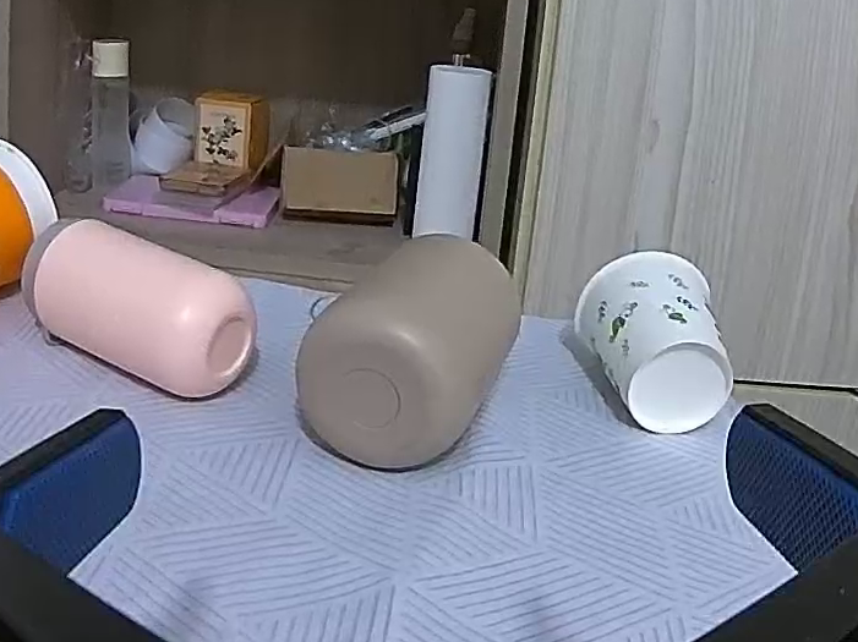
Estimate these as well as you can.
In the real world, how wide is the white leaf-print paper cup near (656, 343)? 6.1 cm
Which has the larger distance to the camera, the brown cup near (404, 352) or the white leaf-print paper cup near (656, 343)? the white leaf-print paper cup
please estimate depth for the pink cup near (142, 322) 39.1 cm
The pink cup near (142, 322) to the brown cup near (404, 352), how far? 12.8 cm
